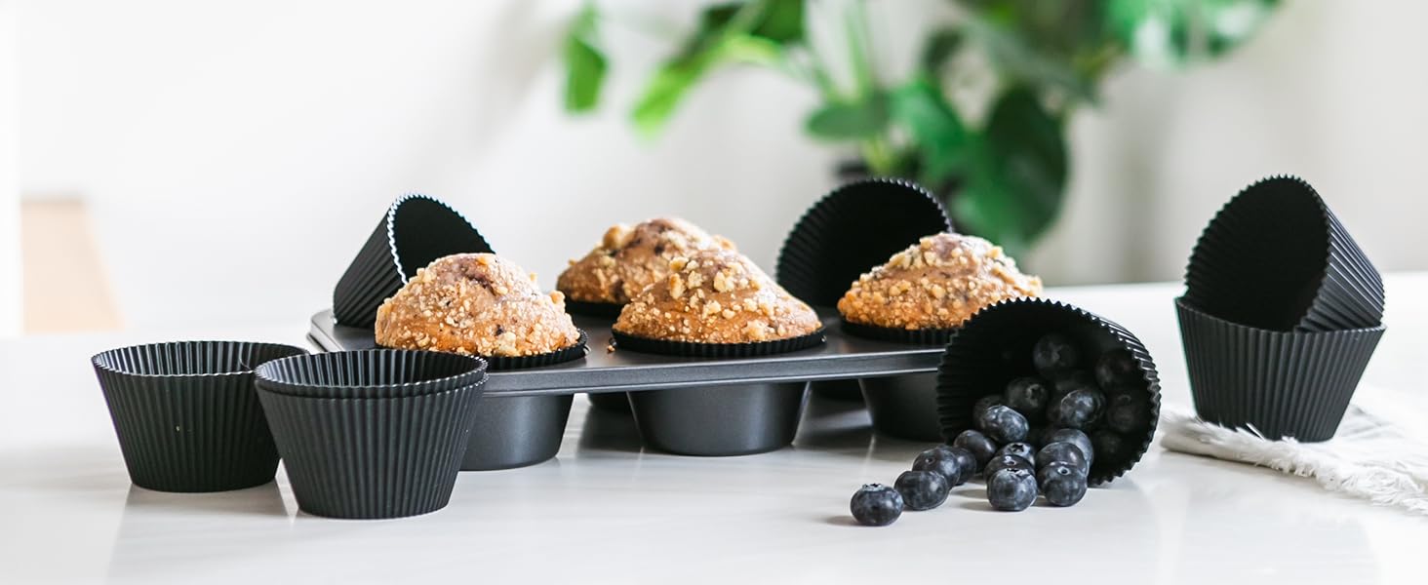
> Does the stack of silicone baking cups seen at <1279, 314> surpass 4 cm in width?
yep
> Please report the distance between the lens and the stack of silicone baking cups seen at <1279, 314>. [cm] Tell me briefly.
It's about 80.8 cm away.
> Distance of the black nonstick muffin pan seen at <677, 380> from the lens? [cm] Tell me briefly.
The camera is 76.3 cm from the black nonstick muffin pan seen at <677, 380>.
